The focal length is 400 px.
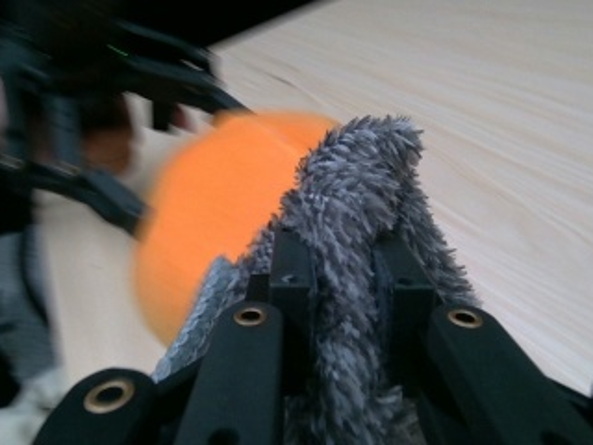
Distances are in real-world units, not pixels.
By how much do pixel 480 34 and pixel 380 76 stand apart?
12.1 cm

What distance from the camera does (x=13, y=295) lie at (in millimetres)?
1325

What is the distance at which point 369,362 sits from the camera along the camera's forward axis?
0.075 metres

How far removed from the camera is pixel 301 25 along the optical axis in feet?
1.815

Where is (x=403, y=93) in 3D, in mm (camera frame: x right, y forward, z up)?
(93, 351, 112)

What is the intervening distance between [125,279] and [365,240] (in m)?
0.212

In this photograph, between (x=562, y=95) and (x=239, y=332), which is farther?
(x=562, y=95)

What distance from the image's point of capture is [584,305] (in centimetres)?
17.8

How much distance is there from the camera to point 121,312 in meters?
0.233

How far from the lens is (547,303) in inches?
7.17

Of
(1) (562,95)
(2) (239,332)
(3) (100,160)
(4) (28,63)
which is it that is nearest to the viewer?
(2) (239,332)

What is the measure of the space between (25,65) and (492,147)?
0.277 m

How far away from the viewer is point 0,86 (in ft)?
0.627

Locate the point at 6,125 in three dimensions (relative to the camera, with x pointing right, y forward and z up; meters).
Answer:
(-0.134, 0.184, 0.045)

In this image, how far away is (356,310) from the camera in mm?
78

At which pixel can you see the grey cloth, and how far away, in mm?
[360,230], 84 mm

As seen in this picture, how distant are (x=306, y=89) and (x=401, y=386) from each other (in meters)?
0.360

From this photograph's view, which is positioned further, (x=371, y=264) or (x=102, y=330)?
(x=102, y=330)

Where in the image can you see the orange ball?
(208, 212)
